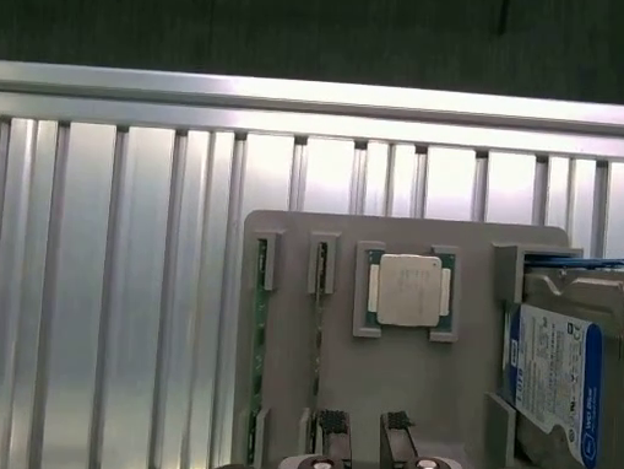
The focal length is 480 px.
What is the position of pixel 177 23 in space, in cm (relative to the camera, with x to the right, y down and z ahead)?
(-32.3, -50.6, 118.9)

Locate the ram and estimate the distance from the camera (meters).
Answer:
(318,357), 0.301 meters

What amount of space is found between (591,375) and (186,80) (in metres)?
0.289

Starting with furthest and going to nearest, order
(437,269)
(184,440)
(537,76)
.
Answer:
(537,76) → (184,440) → (437,269)

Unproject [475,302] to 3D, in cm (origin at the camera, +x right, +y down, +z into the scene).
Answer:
(10.3, 4.3, 29.9)

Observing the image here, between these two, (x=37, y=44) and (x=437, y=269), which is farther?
(x=37, y=44)

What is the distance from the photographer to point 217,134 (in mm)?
326

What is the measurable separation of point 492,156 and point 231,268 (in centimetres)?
18.6

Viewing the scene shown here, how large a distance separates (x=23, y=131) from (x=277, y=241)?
189 mm

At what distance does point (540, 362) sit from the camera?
0.778 ft

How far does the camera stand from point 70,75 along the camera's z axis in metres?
0.332

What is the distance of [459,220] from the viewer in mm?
309

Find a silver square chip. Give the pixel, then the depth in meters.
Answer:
(410, 289), 0.290 meters

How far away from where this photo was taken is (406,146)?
31.7cm

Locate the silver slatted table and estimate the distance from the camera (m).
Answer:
(97,314), 0.323 m

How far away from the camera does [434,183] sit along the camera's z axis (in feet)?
1.026

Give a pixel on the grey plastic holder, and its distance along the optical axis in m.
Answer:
(465,241), 0.303 m

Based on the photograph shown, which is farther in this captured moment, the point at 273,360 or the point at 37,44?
the point at 37,44

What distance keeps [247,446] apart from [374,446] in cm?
8.0

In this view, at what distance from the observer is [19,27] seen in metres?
1.206

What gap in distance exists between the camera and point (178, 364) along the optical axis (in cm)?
31.8

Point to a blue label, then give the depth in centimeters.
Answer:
(563, 376), 21.1 centimeters
